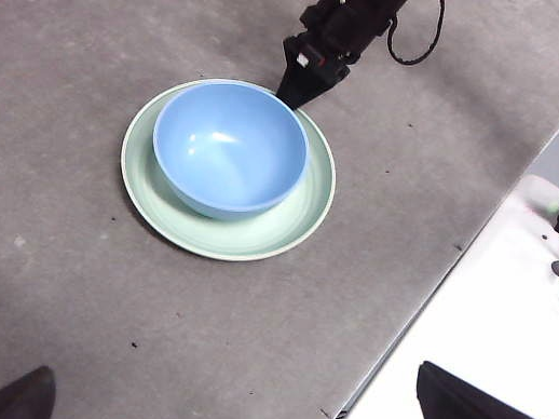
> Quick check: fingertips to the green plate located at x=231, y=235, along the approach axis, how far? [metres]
Around 0.316 metres.
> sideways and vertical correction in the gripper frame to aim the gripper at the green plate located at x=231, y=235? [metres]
0.007 metres to the left, then 0.063 metres down.
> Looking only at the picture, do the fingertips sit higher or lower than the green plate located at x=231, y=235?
Lower.
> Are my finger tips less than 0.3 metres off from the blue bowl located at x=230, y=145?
No.
